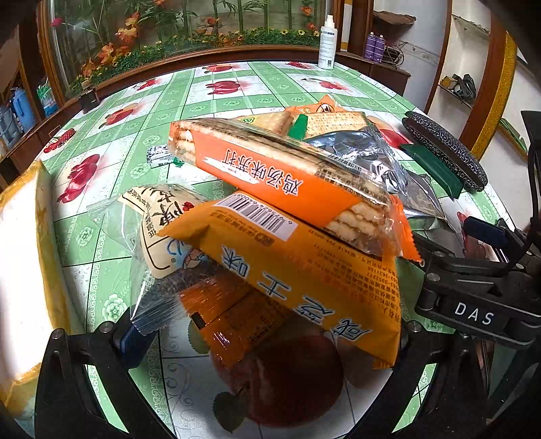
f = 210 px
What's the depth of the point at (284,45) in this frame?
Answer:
899mm
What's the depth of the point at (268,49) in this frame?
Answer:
882mm
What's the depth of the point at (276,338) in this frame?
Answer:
96mm
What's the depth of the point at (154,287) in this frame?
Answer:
73mm
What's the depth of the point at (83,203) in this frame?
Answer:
155mm
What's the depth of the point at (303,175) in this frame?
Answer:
74mm
